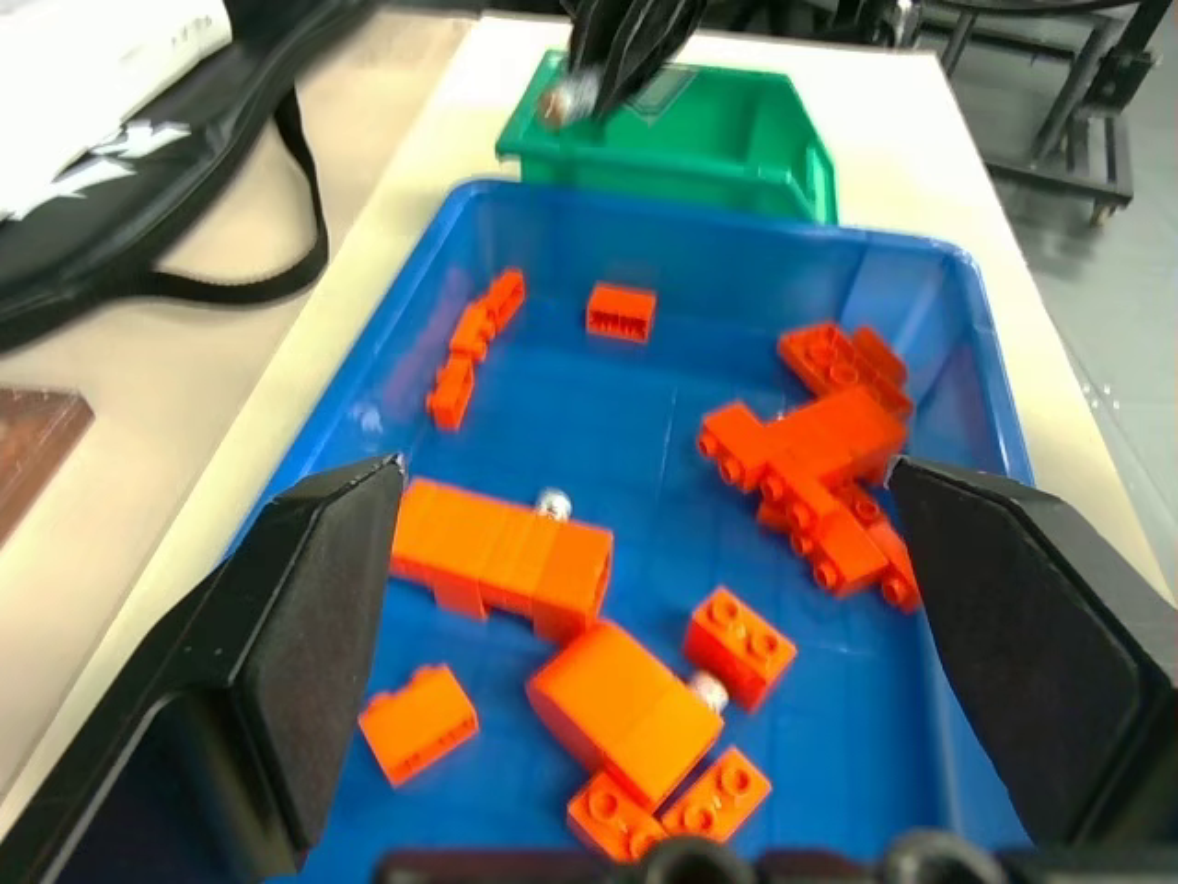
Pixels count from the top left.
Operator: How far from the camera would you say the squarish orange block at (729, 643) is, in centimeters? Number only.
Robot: 21.2
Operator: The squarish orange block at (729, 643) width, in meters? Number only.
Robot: 0.030
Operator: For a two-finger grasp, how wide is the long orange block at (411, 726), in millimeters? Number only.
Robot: 28
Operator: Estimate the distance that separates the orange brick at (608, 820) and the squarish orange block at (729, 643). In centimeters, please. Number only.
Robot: 5.9
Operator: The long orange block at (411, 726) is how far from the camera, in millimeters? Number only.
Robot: 205
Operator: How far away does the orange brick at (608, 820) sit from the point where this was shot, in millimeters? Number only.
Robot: 186
